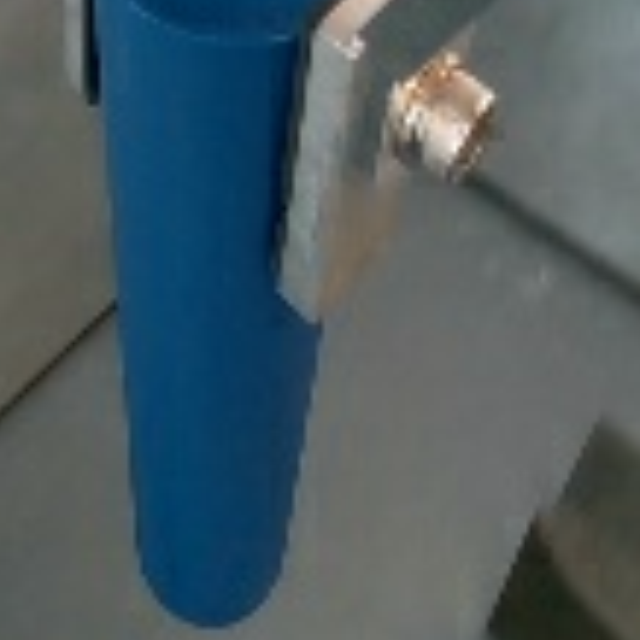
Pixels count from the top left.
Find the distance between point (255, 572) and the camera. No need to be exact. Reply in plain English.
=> The estimated depth of point (255, 572) from the camera is 22 centimetres.
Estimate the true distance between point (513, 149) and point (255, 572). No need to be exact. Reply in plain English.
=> The vector from point (513, 149) to point (255, 572) has a length of 48 centimetres.
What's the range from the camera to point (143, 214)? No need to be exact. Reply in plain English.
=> Point (143, 214) has a depth from the camera of 14 centimetres.
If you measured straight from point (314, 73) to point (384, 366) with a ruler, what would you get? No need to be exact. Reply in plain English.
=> Going straight from point (314, 73) to point (384, 366) covers 46 centimetres.
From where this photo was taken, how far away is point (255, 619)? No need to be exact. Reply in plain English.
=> Point (255, 619) sits 46 centimetres from the camera.
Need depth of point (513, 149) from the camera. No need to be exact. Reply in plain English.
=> Looking through the camera, point (513, 149) is about 66 centimetres away.
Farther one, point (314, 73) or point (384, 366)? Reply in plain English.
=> In this photo, of point (314, 73) and point (384, 366), the more distant one is point (384, 366).
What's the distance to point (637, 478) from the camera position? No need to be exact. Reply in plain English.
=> The camera's distance to point (637, 478) comes out to 51 centimetres.
